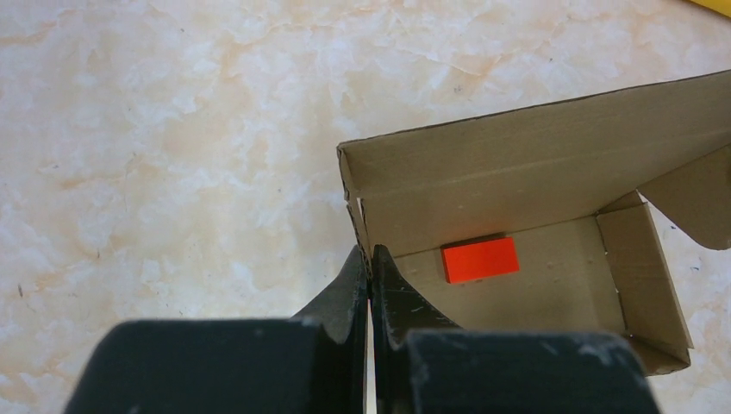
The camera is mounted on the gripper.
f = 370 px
Where in the image can you see the small red block? Return JSON. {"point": [480, 260]}
